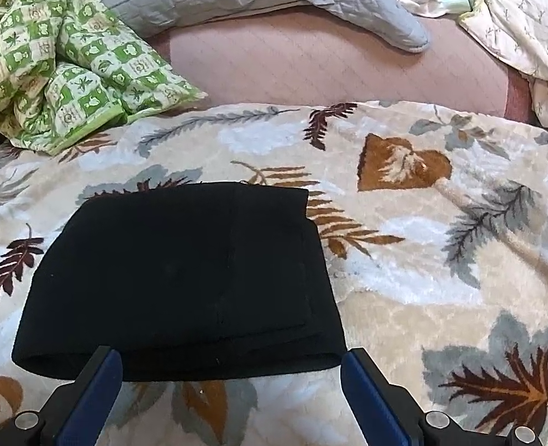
<question>Report the depth value at pixel [408, 211].</question>
<answer>32.1 centimetres</answer>
<question>From the camera, how far is pixel [432, 56]?</question>
<answer>49.1 centimetres</answer>
<question>Could you figure out which of pixel [268, 388] and pixel [217, 102] is farther away?</question>
<answer>pixel [217, 102]</answer>
<question>Judging by depth only, is pixel [477, 372] nearer to the viewer than pixel [333, 55]? (yes/no)</question>
<answer>yes</answer>
<question>how far apart pixel [333, 55] and pixel [432, 56]</question>
<answer>17.3 centimetres</answer>
<question>Does pixel [378, 234] sit beyond the 50 centimetres mark from the camera? (yes/no)</question>
<answer>no</answer>
